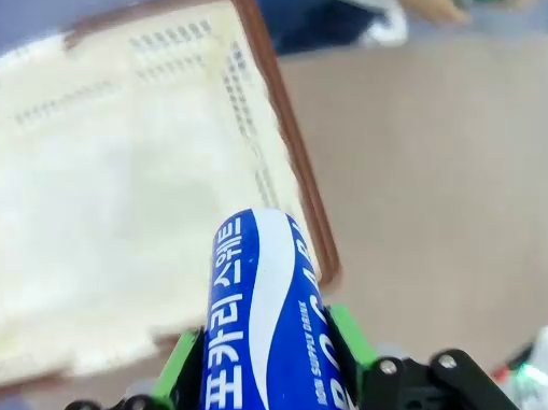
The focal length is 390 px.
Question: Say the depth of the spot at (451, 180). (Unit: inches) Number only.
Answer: 22.6

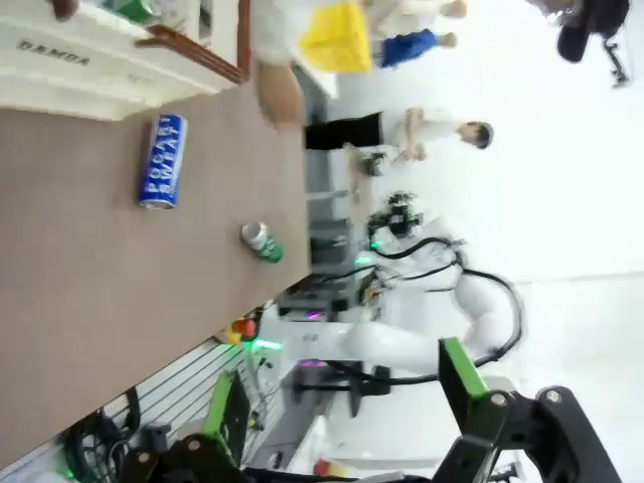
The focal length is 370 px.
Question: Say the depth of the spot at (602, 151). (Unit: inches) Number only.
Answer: 125.8

